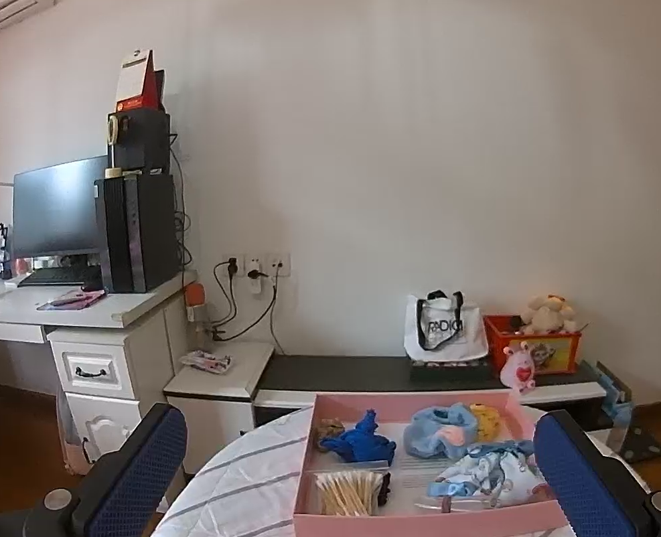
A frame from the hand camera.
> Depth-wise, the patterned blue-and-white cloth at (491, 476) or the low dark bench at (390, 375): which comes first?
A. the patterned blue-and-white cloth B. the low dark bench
A.
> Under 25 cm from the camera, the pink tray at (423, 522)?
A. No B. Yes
A.
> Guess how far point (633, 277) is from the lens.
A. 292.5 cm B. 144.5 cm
B.
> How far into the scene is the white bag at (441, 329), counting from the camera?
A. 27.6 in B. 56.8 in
B.
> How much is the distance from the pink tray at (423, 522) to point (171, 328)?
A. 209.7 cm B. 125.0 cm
B.
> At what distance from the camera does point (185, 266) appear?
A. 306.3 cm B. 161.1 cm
B.
